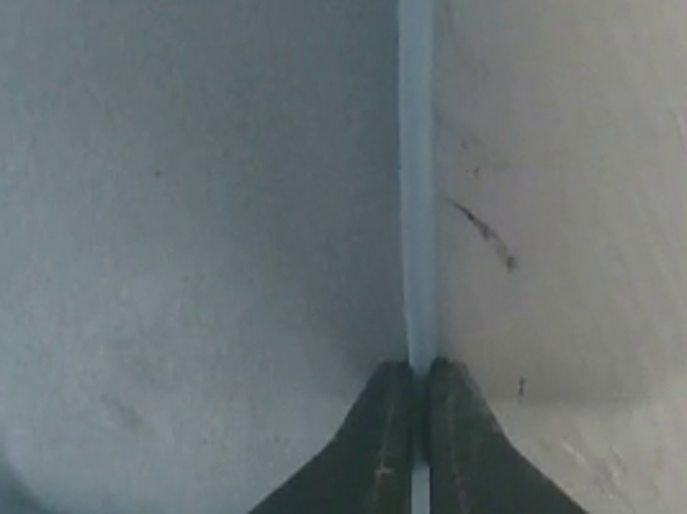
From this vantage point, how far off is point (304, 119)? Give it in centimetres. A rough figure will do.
approximately 14 centimetres

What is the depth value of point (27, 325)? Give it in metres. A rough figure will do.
approximately 0.17 metres

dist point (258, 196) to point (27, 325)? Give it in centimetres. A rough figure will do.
approximately 5 centimetres

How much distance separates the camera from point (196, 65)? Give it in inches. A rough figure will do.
approximately 6 inches

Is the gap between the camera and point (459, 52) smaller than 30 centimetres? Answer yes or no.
yes

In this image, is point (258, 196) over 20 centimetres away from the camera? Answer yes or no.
no

